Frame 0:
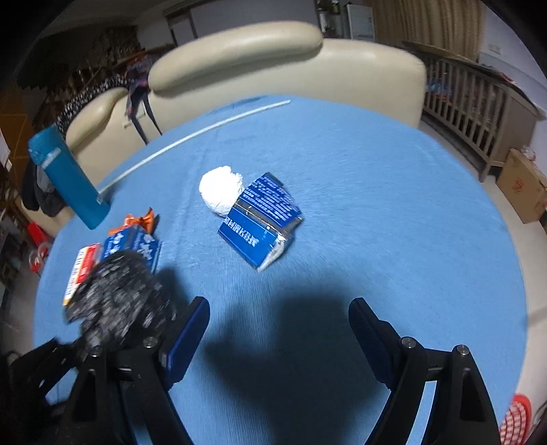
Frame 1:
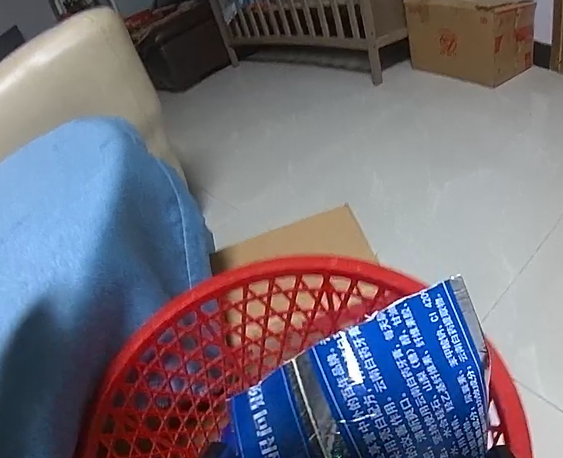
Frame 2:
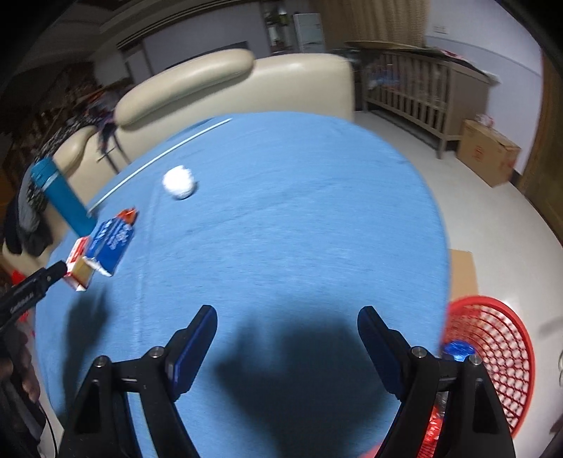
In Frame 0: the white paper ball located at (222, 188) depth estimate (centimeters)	20.4
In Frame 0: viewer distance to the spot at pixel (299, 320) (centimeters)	15.0
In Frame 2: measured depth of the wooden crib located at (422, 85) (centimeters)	108.8
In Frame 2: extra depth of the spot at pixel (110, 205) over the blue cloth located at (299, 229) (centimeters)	17.1
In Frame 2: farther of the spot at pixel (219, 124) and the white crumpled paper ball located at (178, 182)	spot at pixel (219, 124)
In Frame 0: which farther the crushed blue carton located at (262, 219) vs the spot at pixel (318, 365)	crushed blue carton located at (262, 219)
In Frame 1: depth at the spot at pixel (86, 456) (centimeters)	18.4
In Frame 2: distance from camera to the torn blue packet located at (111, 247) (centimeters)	25.2
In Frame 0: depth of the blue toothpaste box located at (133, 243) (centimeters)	18.7
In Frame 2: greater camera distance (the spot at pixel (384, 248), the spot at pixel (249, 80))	spot at pixel (249, 80)
